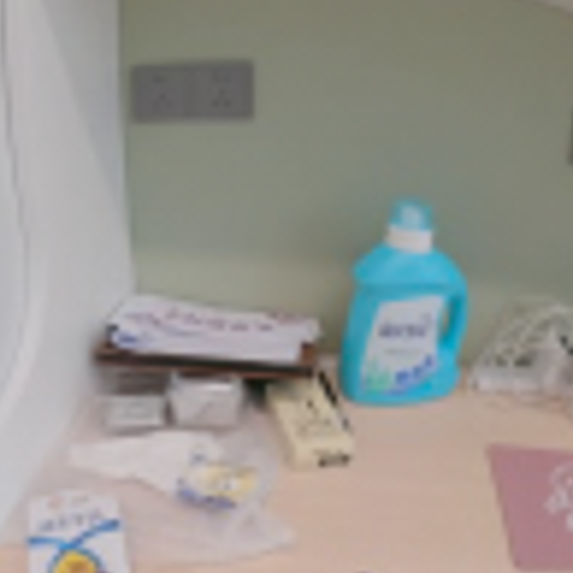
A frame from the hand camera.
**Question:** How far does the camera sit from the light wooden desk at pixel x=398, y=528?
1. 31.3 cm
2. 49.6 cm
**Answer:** 2

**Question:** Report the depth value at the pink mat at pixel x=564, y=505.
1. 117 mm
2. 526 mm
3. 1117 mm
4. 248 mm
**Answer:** 2

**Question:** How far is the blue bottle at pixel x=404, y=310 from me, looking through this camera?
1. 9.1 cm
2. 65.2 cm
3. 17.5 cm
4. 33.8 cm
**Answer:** 2

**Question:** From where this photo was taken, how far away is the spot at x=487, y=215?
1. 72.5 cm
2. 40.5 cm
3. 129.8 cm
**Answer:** 1

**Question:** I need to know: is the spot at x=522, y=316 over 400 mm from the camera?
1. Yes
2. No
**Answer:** 1

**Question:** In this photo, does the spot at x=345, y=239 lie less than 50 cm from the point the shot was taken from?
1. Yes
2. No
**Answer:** 2

